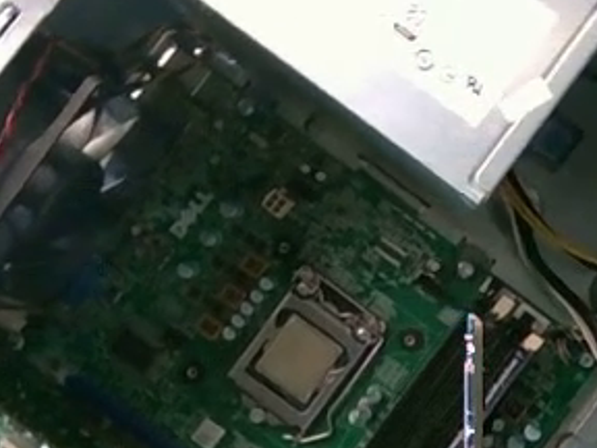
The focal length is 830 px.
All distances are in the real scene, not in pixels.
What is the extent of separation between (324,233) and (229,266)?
48 mm

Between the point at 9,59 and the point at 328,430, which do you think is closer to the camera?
the point at 9,59

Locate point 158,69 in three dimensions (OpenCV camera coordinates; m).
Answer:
(-0.059, -0.066, 0.373)

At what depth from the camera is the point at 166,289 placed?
0.409m

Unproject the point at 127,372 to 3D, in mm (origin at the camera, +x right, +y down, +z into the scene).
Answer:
(-81, 72, 409)

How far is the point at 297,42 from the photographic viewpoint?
0.858 ft

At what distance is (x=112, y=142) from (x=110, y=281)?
10.2 cm

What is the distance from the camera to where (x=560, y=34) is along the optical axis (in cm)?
24.8

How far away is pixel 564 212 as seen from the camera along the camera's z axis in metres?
0.392

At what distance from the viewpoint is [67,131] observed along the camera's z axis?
0.302m

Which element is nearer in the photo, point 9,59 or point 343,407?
point 9,59

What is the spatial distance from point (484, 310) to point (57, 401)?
0.643 feet

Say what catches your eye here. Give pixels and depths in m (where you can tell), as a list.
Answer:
- processor socket (299, 357): 0.391 m
- ram (473, 426)

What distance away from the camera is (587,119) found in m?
0.393

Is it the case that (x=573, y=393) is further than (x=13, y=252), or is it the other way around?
(x=573, y=393)

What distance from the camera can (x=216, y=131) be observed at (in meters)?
0.409

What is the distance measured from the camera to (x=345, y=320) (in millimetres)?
392

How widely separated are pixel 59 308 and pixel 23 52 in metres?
0.181
